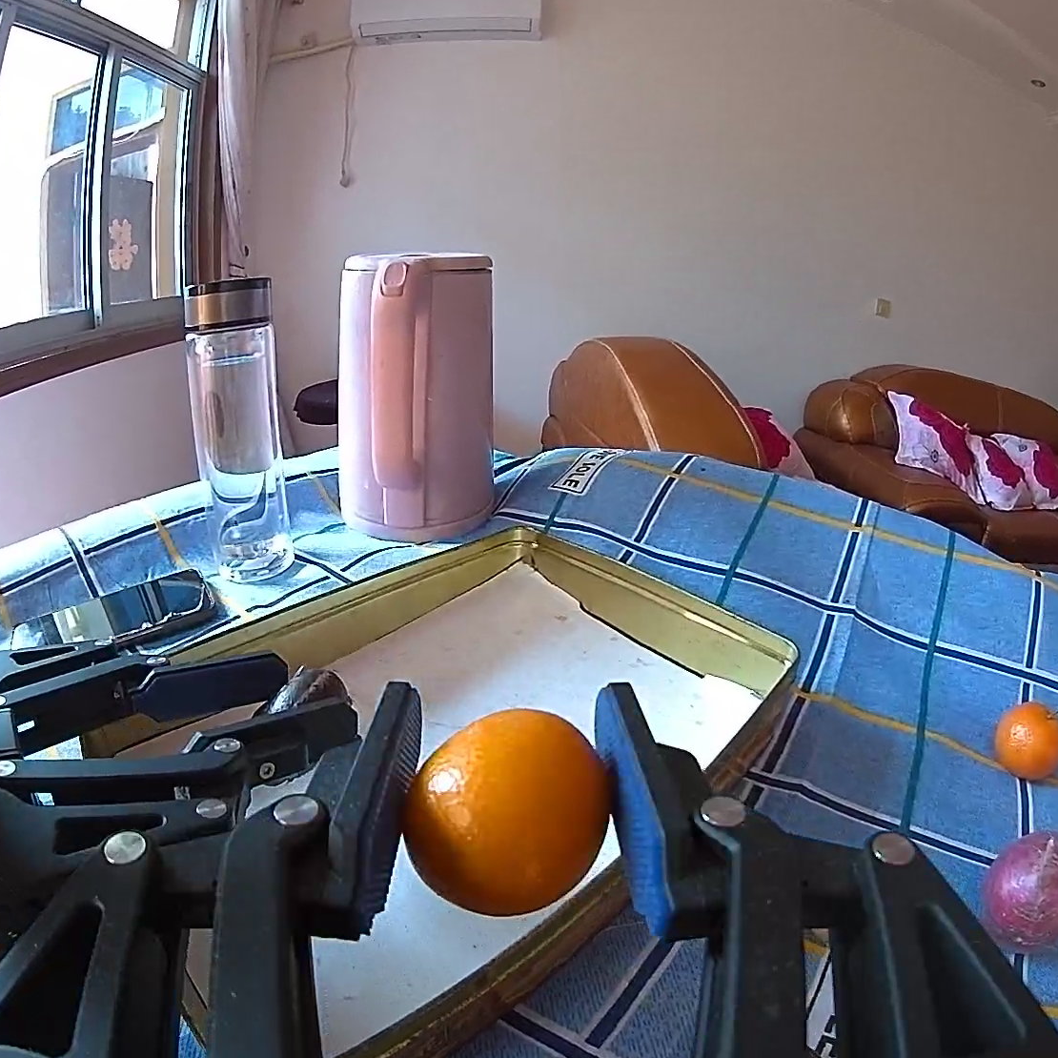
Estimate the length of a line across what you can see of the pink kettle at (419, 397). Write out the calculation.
Actual size ≈ 12.6 cm
Opposite edges: (338, 398), (491, 397)
Apparent size = sqrt((491 - 338)^2 + (398 - 397)^2) = 153 px
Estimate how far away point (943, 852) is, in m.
0.184
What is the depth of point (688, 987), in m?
0.151
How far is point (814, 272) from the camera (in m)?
2.212
